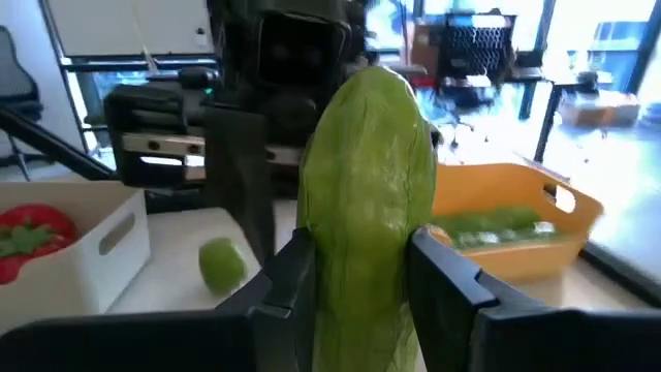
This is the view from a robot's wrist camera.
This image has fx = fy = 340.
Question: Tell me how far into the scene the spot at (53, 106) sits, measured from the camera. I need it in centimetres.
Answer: 256.6

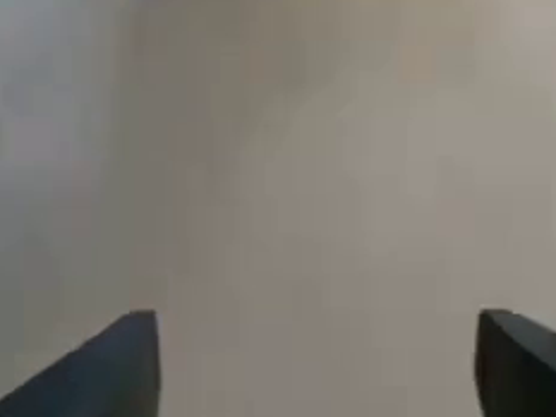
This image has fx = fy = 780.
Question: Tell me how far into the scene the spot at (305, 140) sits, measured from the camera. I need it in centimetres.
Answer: 32.9

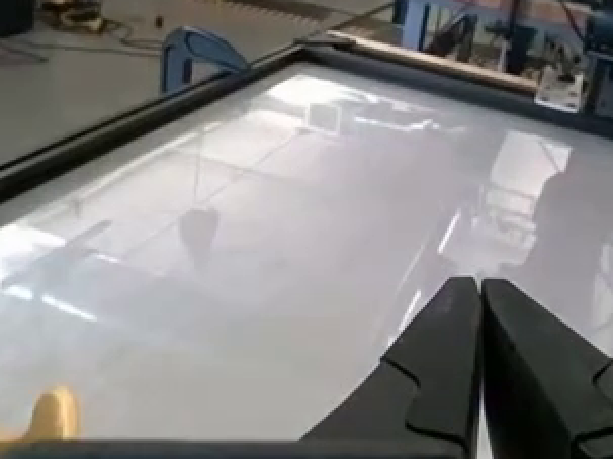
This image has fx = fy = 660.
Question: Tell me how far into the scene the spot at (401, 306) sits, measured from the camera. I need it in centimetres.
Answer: 37.5

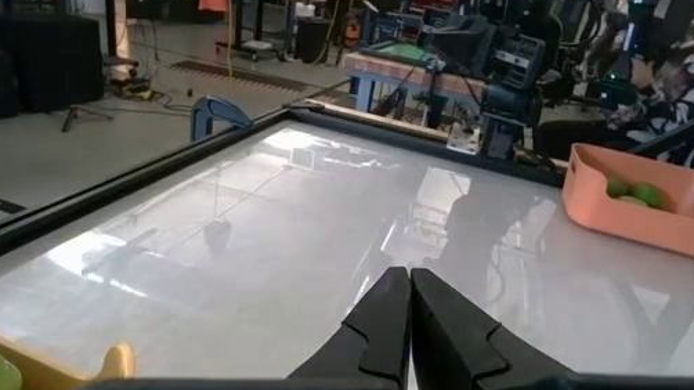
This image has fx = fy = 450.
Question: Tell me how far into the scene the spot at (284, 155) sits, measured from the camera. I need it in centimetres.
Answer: 62.7

